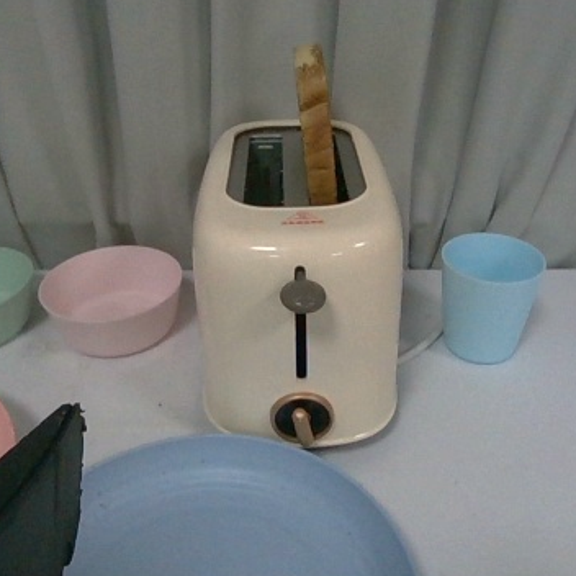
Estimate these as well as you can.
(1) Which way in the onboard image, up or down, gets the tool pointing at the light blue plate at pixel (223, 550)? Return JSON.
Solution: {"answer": "down"}
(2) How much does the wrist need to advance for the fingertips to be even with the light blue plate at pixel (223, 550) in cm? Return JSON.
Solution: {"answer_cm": 15.9}
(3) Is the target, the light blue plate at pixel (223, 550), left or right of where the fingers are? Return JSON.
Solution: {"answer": "left"}
